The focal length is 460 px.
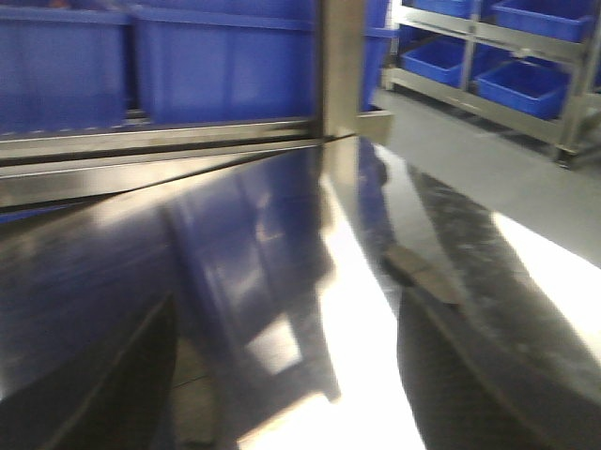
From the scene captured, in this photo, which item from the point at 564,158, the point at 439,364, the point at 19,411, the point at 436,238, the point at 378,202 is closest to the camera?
the point at 19,411

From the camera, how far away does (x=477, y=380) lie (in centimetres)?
7.8

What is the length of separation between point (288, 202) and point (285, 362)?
0.260 m

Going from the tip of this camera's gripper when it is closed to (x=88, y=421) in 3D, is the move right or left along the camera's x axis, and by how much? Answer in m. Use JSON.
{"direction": "left", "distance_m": 0.030}

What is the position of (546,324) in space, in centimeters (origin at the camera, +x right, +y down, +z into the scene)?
(23.7, 11.1, 43.1)

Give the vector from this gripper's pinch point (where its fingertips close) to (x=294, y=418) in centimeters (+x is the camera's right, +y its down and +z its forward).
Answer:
(0.3, 13.0, 22.7)

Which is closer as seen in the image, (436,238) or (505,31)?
(436,238)

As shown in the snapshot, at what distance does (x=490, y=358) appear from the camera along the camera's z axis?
0.085m

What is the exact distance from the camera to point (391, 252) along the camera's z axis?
1.644 ft

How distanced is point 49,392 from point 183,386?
1.020 ft

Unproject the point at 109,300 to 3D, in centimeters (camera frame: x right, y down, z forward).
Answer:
(-17.5, 9.3, 45.2)

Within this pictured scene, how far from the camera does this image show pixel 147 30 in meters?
0.655

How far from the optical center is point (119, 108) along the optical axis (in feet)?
2.368

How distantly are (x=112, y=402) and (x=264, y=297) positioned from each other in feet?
1.255

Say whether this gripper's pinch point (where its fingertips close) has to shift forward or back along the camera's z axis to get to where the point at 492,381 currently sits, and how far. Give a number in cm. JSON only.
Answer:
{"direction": "back", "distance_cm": 4.3}

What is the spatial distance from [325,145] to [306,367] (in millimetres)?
447

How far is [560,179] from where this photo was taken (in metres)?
2.458

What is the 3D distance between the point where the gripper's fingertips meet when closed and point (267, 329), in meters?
0.312

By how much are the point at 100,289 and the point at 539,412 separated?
46.1cm

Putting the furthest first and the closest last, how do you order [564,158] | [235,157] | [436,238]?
[564,158] > [235,157] > [436,238]

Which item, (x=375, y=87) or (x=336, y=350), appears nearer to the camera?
(x=336, y=350)

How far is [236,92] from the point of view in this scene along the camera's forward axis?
2.497 ft

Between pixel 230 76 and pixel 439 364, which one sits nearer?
pixel 439 364

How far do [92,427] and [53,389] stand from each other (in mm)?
10

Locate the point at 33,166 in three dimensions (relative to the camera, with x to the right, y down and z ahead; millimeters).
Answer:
(-317, -47, 575)

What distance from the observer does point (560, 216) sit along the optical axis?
2.184 m

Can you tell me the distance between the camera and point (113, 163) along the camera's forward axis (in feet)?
2.023
